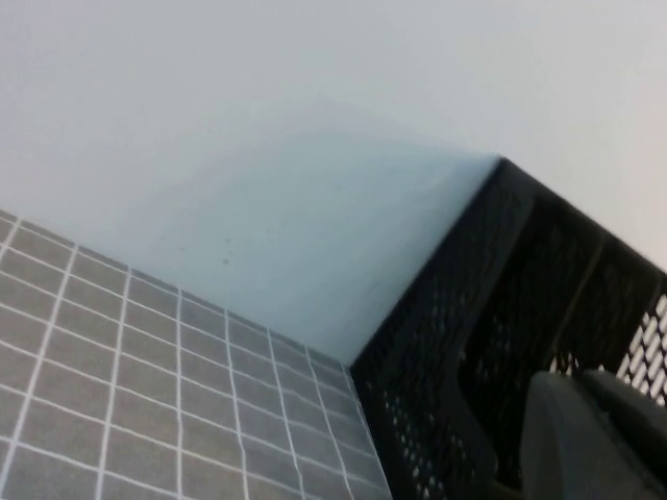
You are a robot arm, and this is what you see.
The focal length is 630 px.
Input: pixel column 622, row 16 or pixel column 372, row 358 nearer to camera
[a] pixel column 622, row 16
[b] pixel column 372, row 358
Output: a
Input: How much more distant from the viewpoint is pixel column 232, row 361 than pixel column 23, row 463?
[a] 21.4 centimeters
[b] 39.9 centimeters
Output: a
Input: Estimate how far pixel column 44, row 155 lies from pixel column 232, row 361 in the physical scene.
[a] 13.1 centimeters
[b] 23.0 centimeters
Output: b
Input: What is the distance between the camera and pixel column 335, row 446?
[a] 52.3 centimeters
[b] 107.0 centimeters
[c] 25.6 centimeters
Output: a
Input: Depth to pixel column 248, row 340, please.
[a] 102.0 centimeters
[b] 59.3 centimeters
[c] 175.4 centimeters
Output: b
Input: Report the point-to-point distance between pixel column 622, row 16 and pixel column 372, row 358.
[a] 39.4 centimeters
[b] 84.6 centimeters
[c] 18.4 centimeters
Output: a
